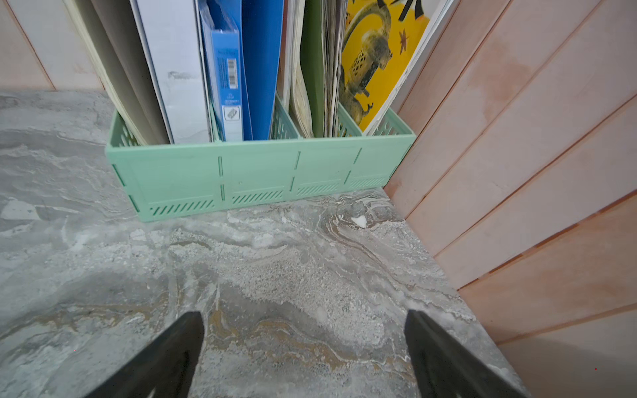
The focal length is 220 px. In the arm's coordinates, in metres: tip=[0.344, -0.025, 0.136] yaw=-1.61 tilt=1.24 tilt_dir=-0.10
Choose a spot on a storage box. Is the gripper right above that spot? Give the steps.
Storage box: pixel (186, 178)
Spot straight below the gripper: (280, 372)
Error right in the picture ≈ -0.107 m
Error up in the picture ≈ 0.129 m
Picture right, in the arm's axes = (cos(yaw), sin(yaw)) = (cos(-1.61), sin(-1.61)) = (-0.039, -0.999)
Picture up, in the arm's axes = (-sin(yaw), cos(yaw)) = (0.999, -0.039)
Move = error right × picture right + error up × picture up = -0.107 × (-0.039, -0.999) + 0.129 × (0.999, -0.039) = (0.133, 0.102) m
Goal = tip + move = (0.344, -0.025) + (0.133, 0.102) = (0.477, 0.077) m
Length of the move = √(0.133² + 0.102²) = 0.168 m
Lined up (within 0.02 m)? 0.168 ≥ 0.02, so no
